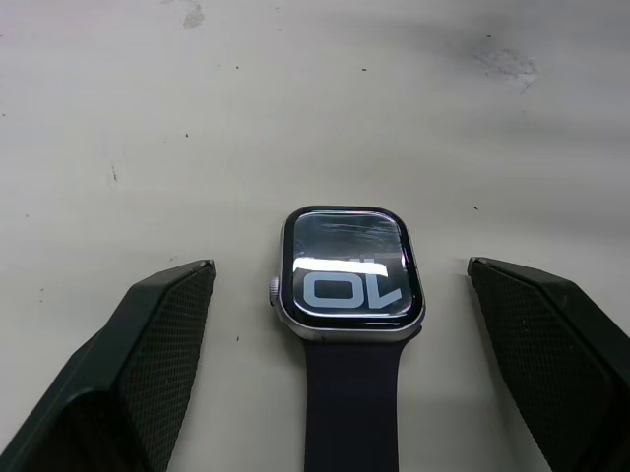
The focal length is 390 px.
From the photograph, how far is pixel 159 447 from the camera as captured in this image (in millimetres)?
68

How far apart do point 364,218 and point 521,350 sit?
0.159 feet

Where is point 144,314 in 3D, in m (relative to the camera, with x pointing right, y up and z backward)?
(-0.030, -0.014, -0.067)

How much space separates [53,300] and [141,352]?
0.061 meters

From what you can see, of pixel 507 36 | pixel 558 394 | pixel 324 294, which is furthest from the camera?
pixel 507 36

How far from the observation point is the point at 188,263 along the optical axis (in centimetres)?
10.5

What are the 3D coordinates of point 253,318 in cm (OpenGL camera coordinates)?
(-1.6, -2.2, -10.0)

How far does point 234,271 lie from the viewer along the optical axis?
0.106 m

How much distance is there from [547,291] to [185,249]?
8.9 cm

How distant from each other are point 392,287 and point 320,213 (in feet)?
0.093

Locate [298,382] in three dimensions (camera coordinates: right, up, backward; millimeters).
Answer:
(-4, -36, -96)

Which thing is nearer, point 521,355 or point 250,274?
point 521,355

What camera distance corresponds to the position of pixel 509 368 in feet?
0.290

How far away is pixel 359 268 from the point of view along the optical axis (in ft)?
0.312

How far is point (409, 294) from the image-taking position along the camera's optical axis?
0.298 ft

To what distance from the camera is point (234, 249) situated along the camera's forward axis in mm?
112

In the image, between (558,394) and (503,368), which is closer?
(558,394)

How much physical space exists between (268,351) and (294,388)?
1.1cm

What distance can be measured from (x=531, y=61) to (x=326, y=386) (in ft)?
0.575

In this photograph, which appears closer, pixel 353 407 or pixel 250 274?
pixel 353 407

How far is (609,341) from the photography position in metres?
0.061

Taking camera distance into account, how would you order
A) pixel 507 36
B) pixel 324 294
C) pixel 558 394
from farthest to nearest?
pixel 507 36 → pixel 324 294 → pixel 558 394

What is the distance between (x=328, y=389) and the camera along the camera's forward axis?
0.086 m
